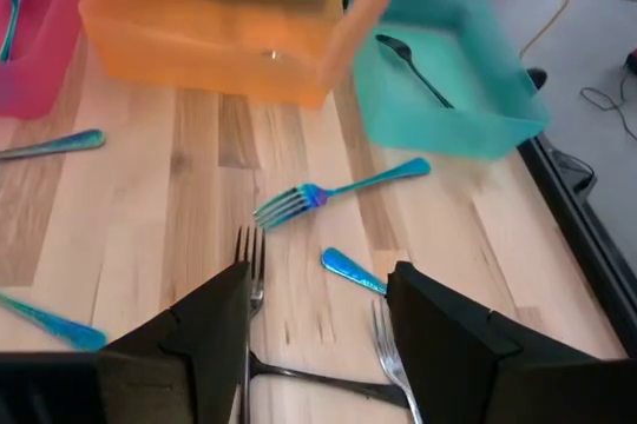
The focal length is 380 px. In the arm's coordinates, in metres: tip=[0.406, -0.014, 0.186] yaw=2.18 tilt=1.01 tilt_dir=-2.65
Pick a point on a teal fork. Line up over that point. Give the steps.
Teal fork: at (80, 335)
Where the gripper would land: (247, 401)
Error right in the image ≈ -0.115 m
Error up in the image ≈ 0.035 m
Image right, in the arm's axes = (cos(yaw), sin(yaw)) = (cos(2.18), sin(2.18)) = (-0.572, 0.820)
Image up, in the arm's axes = (-sin(yaw), cos(yaw)) = (-0.820, -0.572)
Move = error right × image right + error up × image up = -0.115 × (-0.572, 0.820) + 0.035 × (-0.820, -0.572) = (0.037, -0.114) m
Target = tip + move = (0.406, -0.014) + (0.037, -0.114) = (0.443, -0.128) m
Distance to move = √(0.037² + (-0.114)²) = 0.120 m
Lined up already (within 0.02 m)? 0.120 ≥ 0.02, so no
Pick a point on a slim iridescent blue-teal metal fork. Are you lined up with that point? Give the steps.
Slim iridescent blue-teal metal fork: at (303, 198)
Where the gripper would land: (247, 401)
Error right in the image ≈ 0.038 m
Error up in the image ≈ 0.159 m
Image right, in the arm's axes = (cos(yaw), sin(yaw)) = (cos(2.18), sin(2.18)) = (-0.572, 0.820)
Image up, in the arm's axes = (-sin(yaw), cos(yaw)) = (-0.820, -0.572)
Move = error right × image right + error up × image up = 0.038 × (-0.572, 0.820) + 0.159 × (-0.820, -0.572) = (-0.152, -0.060) m
Target = tip + move = (0.406, -0.014) + (-0.152, -0.060) = (0.254, -0.074) m
Distance to move = √((-0.152)² + (-0.060)²) = 0.163 m
Lined up (within 0.02 m)? 0.163 ≥ 0.02, so no
